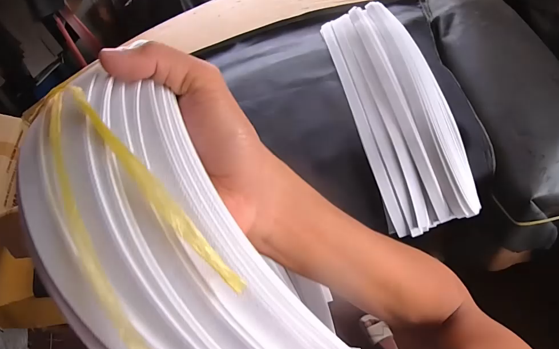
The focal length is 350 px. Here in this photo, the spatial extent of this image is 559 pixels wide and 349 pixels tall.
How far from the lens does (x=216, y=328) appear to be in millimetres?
163

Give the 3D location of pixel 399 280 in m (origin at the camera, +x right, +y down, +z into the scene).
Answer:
(0.091, 0.081, 0.249)

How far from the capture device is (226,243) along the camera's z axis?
164 mm

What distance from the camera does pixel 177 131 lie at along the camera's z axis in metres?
0.168

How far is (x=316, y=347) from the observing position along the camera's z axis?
205 mm

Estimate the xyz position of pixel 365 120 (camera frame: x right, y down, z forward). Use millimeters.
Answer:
(177, -116, 718)

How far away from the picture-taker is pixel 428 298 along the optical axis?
25.6 centimetres

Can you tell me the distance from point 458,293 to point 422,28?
0.863 m

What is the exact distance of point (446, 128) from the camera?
0.635 meters

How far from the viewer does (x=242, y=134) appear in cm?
18.2

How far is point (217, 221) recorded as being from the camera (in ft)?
0.539

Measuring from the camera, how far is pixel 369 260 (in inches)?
9.36

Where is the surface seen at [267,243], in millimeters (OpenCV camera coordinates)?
(-7, 41, 206)
